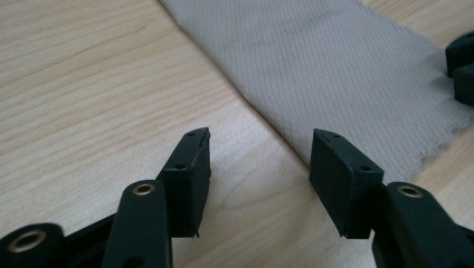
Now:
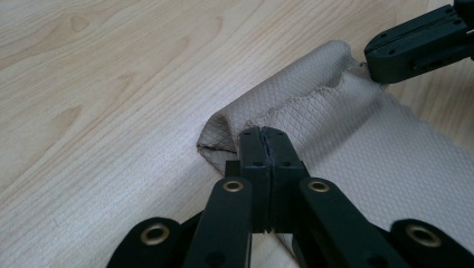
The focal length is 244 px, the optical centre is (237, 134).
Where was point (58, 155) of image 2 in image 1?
out of view
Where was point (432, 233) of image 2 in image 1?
on the gripper
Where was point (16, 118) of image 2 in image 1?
out of view
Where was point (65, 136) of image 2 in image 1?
out of view
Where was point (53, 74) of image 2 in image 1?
out of view
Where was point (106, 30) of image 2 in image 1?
out of view
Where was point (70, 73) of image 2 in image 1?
out of view
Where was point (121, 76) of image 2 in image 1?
out of view
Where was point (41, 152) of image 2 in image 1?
out of view
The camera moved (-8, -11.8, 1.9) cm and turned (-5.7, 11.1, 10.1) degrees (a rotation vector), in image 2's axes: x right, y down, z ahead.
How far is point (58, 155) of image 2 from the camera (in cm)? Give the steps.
In image 1: out of view, so can't triangulate
Depth by eye ≈ 12.6 cm
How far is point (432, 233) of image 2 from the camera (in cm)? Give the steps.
In image 1: it moves with the camera, so can't triangulate
Depth by eye ≈ 5.2 cm
